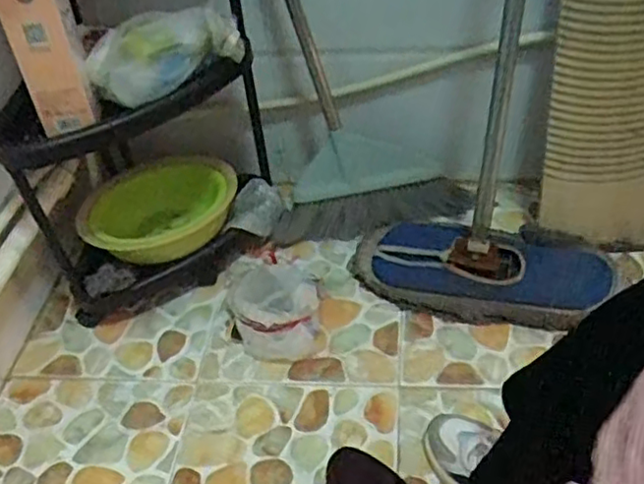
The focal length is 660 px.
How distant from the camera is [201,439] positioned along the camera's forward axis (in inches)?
35.59

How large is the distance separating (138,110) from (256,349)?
14.76 inches

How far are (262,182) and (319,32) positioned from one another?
442mm

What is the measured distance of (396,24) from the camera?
118.8 centimetres

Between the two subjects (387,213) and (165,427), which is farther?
(387,213)

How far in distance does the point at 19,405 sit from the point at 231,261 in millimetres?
382

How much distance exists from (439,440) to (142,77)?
0.585m

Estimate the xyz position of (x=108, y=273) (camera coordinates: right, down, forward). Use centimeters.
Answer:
(-32.4, 4.9, 101.2)

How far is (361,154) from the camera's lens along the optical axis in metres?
1.059

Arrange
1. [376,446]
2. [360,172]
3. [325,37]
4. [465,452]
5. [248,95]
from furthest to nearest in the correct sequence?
[325,37]
[360,172]
[248,95]
[376,446]
[465,452]

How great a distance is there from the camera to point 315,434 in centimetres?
90.1

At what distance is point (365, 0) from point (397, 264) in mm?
471

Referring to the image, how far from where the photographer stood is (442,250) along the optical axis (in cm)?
102.4

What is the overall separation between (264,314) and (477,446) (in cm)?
36.9

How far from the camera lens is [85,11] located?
94.2 centimetres

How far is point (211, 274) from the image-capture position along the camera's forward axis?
1.108 m

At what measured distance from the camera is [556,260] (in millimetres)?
976

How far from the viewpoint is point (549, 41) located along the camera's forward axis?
86.8cm

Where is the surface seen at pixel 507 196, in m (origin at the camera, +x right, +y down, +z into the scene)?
(0.312, -0.077, 1.102)

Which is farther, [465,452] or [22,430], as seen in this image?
[22,430]

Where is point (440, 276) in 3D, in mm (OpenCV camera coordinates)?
(182, 53, 1001)

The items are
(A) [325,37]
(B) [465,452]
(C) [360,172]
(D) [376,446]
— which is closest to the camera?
(B) [465,452]

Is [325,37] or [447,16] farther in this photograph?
[325,37]
